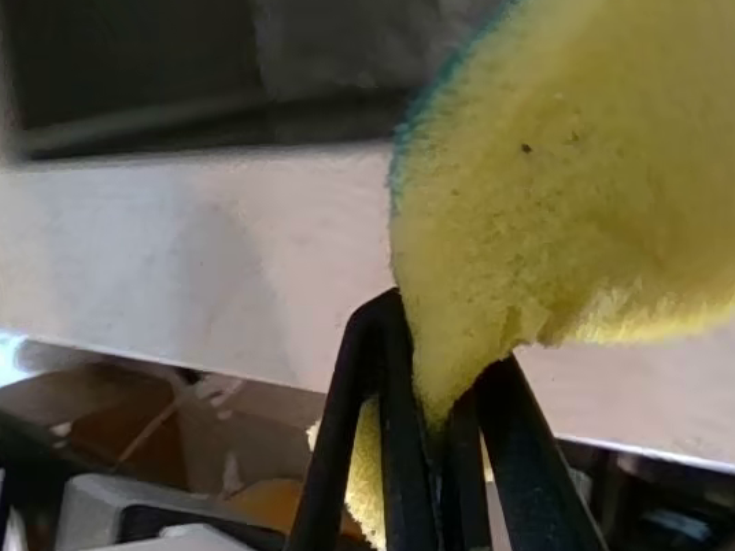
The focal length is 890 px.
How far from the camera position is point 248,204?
379 millimetres

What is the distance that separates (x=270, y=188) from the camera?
368 millimetres

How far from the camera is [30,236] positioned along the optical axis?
1.627 ft

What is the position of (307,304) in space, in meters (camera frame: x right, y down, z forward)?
(-0.025, 0.013, 0.369)

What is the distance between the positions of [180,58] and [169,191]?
226mm

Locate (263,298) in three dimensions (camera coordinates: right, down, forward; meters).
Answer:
(-0.045, 0.010, 0.384)

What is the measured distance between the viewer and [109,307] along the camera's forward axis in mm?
461

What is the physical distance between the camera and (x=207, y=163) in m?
0.390

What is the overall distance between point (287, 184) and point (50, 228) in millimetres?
184

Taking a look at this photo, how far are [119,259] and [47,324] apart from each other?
0.091 meters

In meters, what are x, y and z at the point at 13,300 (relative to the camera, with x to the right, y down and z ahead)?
(-0.212, 0.015, 0.525)

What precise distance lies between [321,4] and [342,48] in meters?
0.033

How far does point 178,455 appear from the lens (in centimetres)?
195.2

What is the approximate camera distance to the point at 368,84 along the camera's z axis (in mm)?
610

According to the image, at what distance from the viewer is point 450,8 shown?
0.559 metres

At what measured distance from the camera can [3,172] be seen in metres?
0.502
